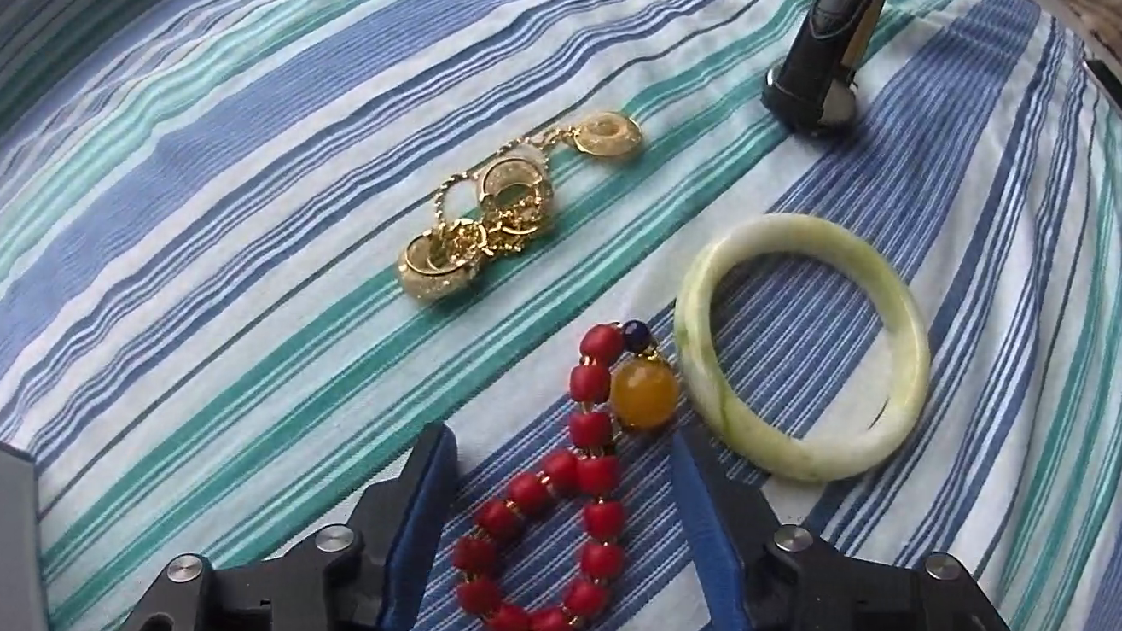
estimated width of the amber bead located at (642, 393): 1.6 centimeters
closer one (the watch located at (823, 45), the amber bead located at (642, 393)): the amber bead
